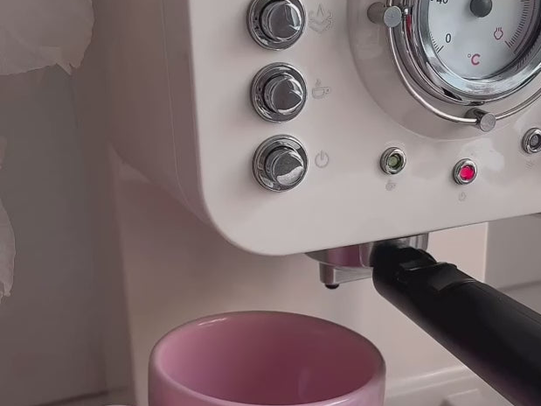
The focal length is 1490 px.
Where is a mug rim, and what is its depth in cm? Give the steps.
Position in the image: (242, 404)
Endpoints: (150, 355), (385, 367)
Apparent size = sqrt((385 - 150)^2 + (367 - 355)^2) = 235 px
Physical size: about 9.5 cm
Depth = focal length * physical size / apparent size = 1490 * 9.5 / 235 = 60.2 cm
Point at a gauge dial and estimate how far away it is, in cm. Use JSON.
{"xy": [477, 4], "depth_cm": 58.3}
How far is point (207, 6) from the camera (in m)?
0.543
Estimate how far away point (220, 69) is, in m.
0.551
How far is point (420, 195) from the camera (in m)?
0.607
